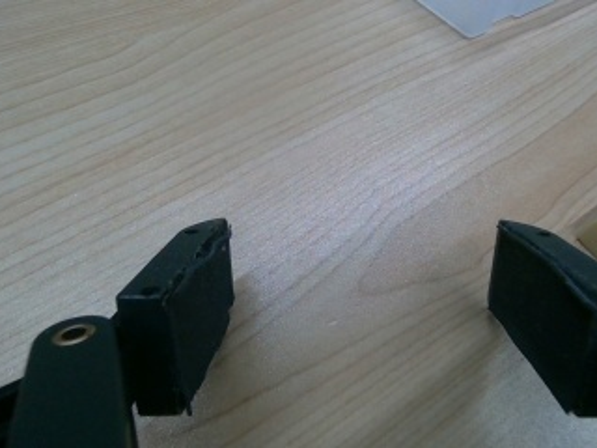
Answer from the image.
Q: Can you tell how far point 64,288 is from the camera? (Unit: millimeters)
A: About 110 millimetres
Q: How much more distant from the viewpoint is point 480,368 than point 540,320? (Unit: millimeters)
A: About 24 millimetres
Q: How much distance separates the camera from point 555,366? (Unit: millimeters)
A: About 69 millimetres
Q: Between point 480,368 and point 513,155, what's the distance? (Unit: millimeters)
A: About 72 millimetres
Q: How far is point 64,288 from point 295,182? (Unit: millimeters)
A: About 70 millimetres
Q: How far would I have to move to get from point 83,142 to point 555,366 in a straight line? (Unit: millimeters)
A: About 143 millimetres
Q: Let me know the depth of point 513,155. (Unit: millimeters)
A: About 130 millimetres
